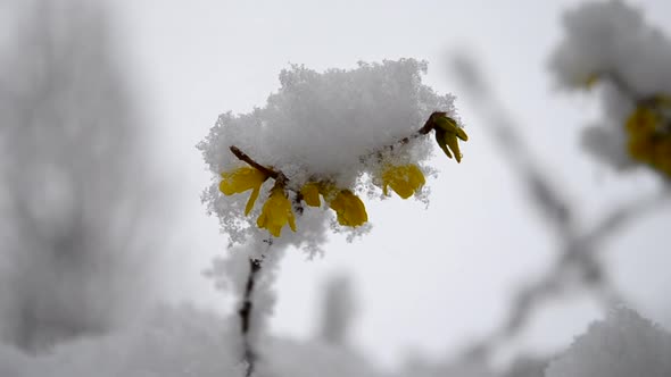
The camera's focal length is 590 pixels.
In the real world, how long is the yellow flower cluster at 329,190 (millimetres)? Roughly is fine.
98 mm

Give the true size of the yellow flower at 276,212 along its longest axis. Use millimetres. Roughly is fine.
20 mm

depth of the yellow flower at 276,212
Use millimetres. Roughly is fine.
230 mm

